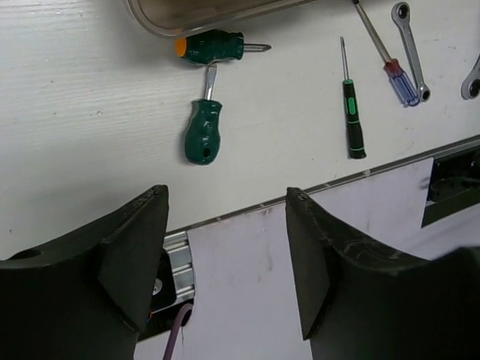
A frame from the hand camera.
With respect to the fingers, the handle at (203, 139) is located on the left.
I need to move sideways to line up with the slim dark-handled screwdriver at (356, 148), and the move is 5.9 inches right.
The estimated depth of the slim dark-handled screwdriver at (356, 148) from the camera is 16.4 inches.
